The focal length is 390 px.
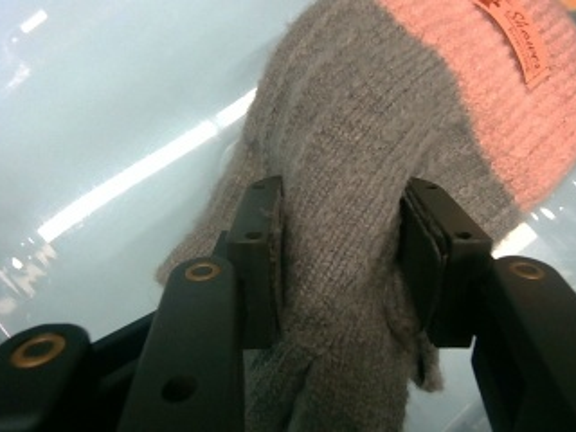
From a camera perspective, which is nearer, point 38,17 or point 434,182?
point 434,182

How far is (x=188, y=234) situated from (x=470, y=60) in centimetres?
10.2

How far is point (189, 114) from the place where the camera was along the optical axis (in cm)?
14.3

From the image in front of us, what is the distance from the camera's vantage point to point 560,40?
120 mm

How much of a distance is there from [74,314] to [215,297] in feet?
0.300

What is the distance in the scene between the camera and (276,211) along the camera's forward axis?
0.299ft

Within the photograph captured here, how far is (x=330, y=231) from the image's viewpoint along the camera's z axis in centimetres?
9.0

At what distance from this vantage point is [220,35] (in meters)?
0.146

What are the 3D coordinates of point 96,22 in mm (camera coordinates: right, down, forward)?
(-69, -70, 146)

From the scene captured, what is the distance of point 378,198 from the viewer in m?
0.091

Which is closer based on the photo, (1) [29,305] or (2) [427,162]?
(2) [427,162]

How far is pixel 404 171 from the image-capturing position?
3.70 inches

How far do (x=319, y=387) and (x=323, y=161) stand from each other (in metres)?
0.052

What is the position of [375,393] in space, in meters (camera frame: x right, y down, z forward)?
(0.020, 0.040, 0.087)

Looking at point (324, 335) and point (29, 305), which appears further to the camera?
point (29, 305)

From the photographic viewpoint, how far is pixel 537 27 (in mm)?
112

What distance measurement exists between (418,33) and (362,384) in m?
0.089
